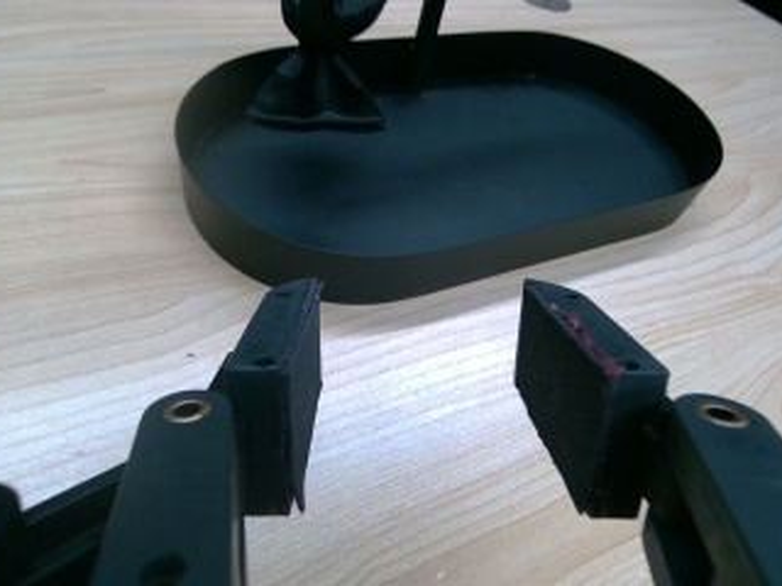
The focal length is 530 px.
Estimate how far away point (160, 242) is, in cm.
22.1
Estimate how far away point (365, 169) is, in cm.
27.0
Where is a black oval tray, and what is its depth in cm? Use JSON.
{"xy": [634, 220], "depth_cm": 25.5}
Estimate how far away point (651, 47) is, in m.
0.435
